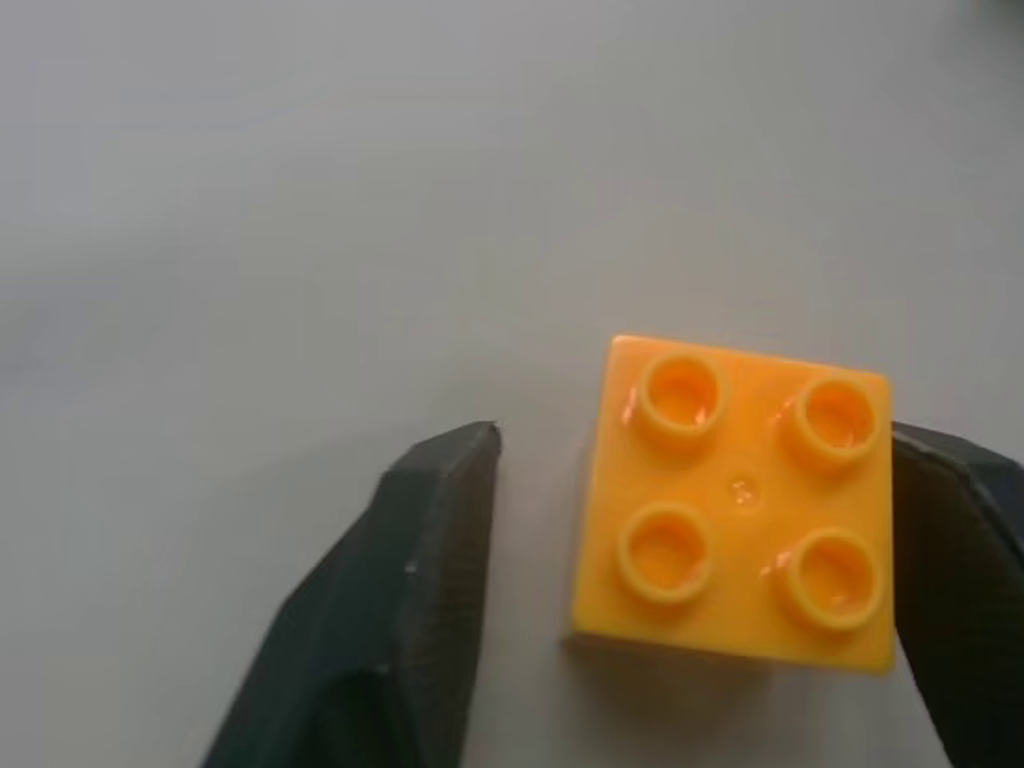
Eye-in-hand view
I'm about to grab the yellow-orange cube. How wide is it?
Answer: Around 3.3 centimeters, I'd say.
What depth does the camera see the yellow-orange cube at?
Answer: 7.7 centimeters or so.
